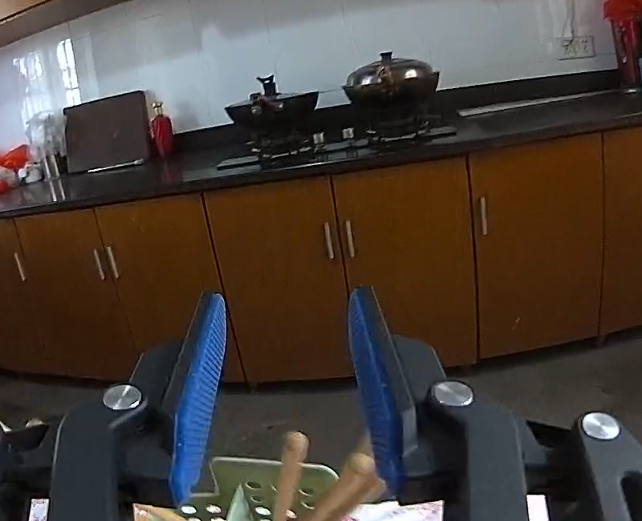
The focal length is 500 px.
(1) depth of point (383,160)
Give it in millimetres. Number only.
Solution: 1289
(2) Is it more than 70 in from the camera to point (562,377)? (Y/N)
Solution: N.
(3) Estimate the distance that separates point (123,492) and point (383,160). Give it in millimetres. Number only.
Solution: 1274
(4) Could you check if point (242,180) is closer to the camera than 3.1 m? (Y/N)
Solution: Y.
